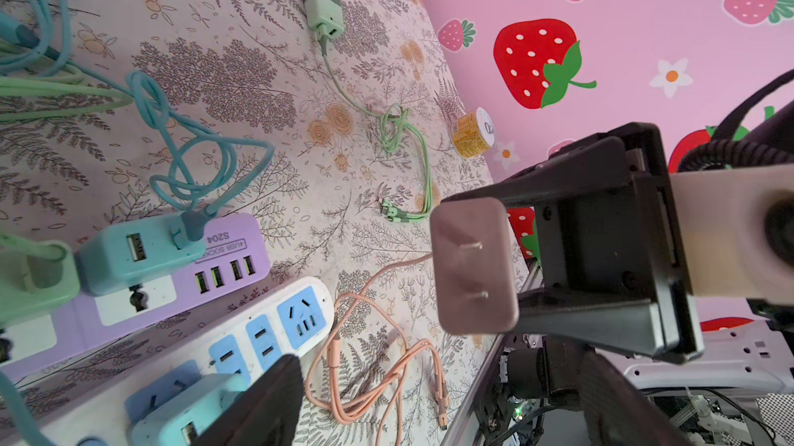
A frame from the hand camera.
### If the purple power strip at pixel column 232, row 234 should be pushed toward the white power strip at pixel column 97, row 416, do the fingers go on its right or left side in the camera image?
right

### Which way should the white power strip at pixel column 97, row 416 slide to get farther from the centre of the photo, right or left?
left

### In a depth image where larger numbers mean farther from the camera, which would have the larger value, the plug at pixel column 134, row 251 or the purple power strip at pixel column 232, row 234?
the purple power strip

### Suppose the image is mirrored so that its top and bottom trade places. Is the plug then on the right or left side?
left

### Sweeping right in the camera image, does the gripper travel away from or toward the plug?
away from

